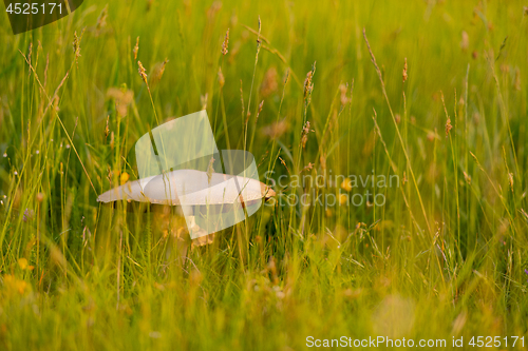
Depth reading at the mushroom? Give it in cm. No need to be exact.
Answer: I'd say 66cm.
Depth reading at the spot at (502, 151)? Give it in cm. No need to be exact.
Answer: I'd say 82cm.
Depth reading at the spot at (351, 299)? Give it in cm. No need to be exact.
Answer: I'd say 58cm.
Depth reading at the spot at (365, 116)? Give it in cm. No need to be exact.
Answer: I'd say 88cm.
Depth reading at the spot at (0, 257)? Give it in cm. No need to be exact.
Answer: I'd say 67cm.
